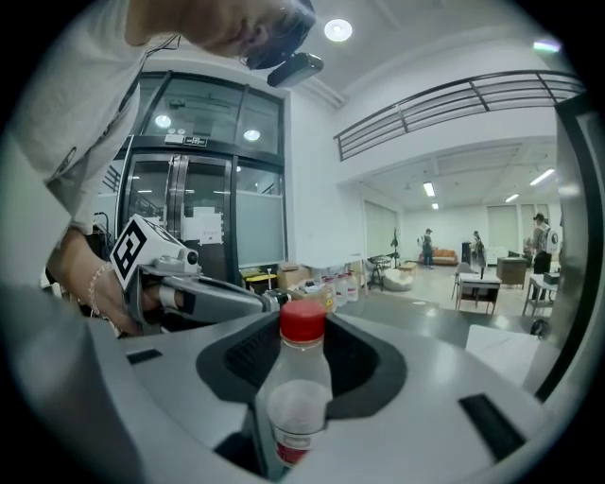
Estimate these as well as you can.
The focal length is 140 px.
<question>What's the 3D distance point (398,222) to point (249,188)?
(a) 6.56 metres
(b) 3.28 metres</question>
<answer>a</answer>
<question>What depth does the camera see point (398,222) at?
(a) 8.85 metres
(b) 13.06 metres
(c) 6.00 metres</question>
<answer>c</answer>
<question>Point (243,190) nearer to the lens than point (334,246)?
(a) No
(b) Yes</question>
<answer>b</answer>
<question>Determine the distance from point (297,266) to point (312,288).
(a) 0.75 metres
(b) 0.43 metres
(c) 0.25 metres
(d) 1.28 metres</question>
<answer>b</answer>
